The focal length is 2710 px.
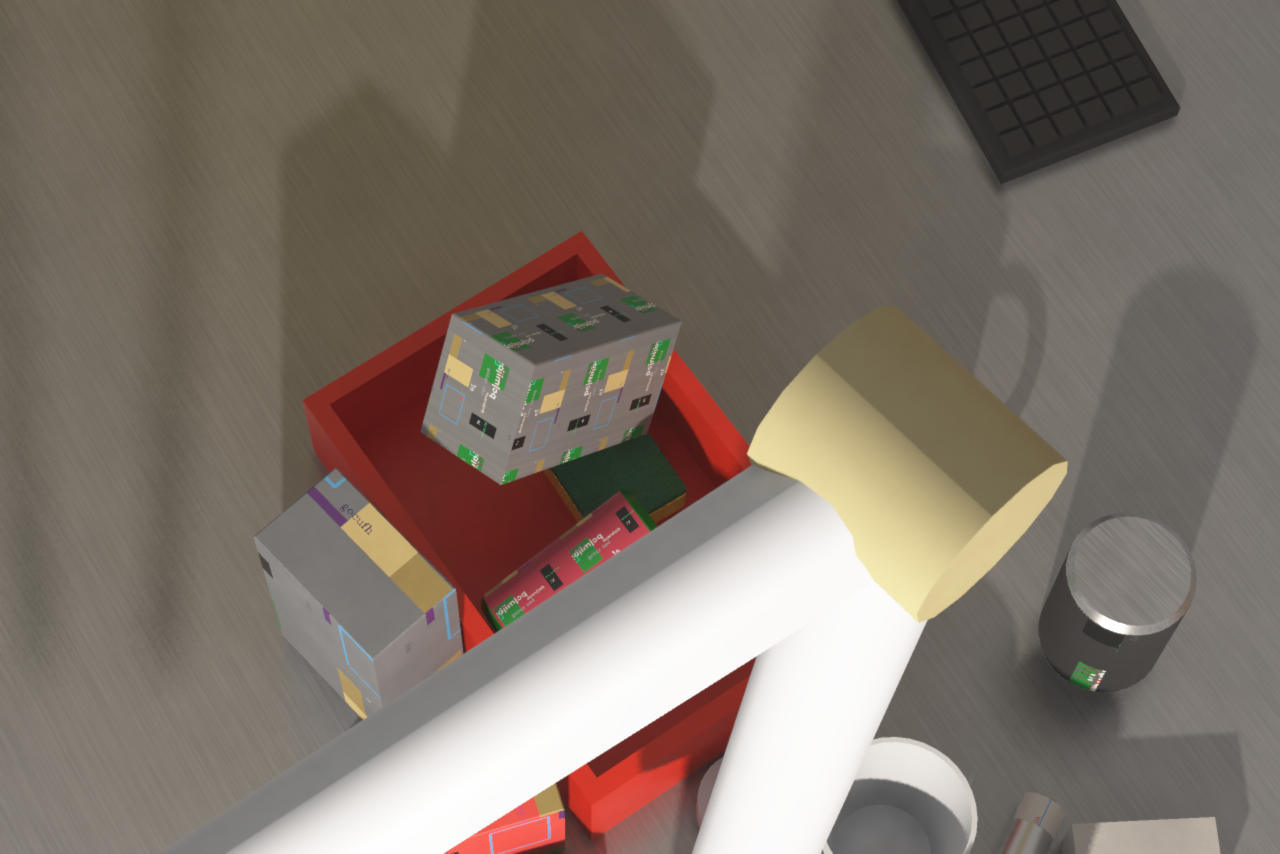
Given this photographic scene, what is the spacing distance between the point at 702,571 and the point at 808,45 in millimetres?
1005

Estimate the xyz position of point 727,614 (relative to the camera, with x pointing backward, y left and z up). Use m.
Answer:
(-0.836, -0.027, -0.058)

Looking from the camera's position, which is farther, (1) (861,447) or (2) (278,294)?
(2) (278,294)

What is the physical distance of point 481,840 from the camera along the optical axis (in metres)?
1.495

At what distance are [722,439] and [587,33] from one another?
0.344 m

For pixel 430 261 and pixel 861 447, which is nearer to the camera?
pixel 861 447

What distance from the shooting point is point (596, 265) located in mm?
1638

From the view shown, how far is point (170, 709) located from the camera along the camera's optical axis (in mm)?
1596

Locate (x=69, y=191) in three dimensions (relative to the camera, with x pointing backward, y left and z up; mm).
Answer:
(-1736, 366, 151)

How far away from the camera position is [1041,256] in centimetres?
173.2

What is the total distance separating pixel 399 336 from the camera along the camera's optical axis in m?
1.699

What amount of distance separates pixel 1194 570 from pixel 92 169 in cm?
74.1

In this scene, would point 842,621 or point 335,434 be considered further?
point 335,434

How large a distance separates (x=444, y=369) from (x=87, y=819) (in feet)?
1.103

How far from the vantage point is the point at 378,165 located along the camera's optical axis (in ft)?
5.736

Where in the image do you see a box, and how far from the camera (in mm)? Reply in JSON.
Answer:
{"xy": [549, 376], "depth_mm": 1504}

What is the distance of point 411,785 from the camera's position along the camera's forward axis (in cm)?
86.9

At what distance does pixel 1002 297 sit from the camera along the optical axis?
1719mm
